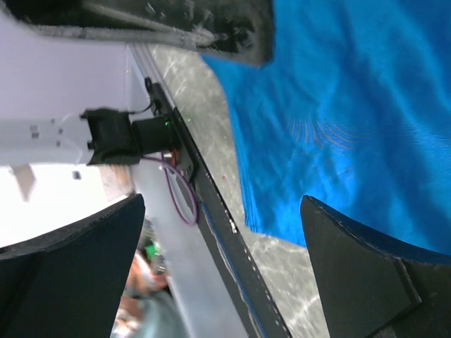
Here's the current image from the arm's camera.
(1) how far the napkin @ <339, 105> from gripper fingers
A: 162mm
B: 113mm
Solution: B
